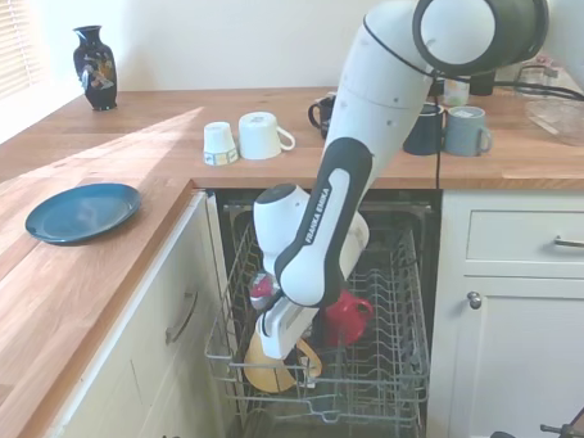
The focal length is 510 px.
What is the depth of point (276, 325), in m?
0.790
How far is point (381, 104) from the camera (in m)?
0.614
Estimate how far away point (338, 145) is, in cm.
62.8
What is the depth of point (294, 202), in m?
0.776
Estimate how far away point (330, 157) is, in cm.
63.2
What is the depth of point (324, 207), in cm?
64.7
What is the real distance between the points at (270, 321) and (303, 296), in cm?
13.8
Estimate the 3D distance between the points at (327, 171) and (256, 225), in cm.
21.5
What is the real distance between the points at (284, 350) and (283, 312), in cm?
6.0
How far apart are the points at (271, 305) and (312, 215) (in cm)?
22.1
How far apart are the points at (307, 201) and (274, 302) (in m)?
0.173
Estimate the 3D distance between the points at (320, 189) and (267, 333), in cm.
28.8
